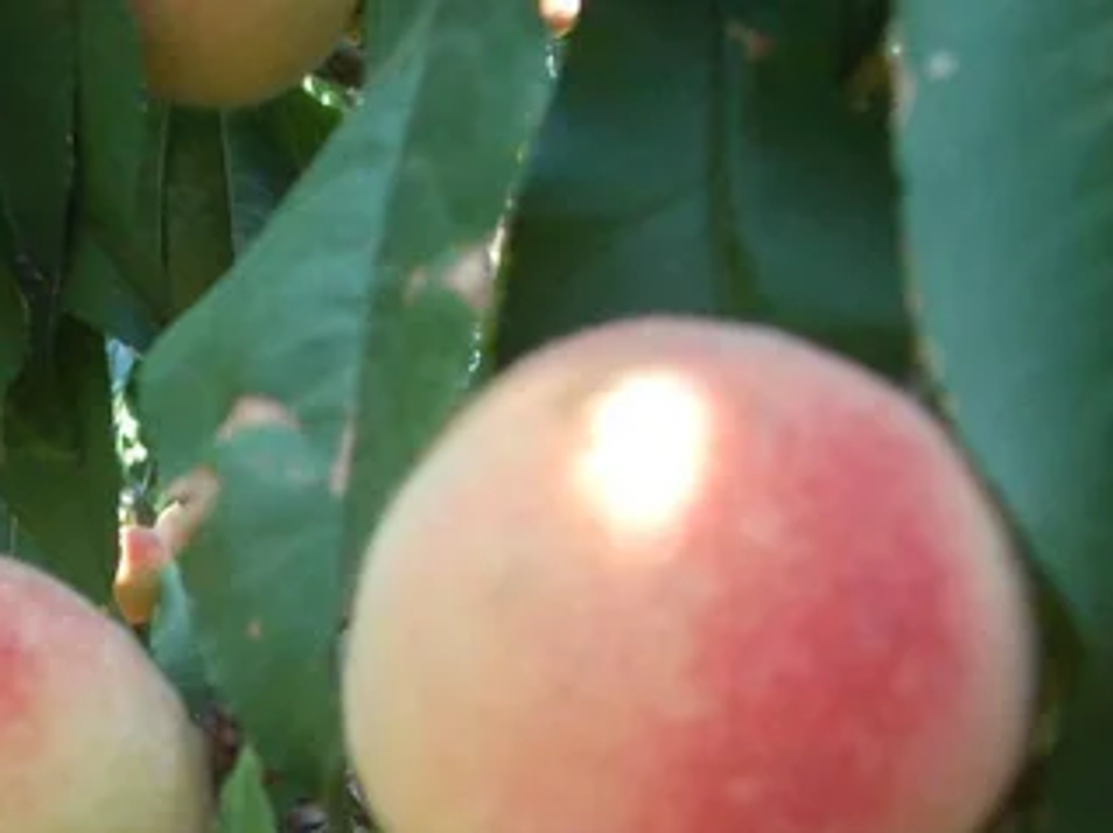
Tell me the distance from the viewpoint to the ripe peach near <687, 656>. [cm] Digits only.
30.9
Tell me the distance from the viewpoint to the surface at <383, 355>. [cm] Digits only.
35.2
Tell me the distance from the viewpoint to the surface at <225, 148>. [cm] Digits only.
60.0
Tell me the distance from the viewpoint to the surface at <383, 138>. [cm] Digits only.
36.9
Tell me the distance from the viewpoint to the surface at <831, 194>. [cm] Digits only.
35.9
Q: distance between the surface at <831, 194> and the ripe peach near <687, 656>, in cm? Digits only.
7.6
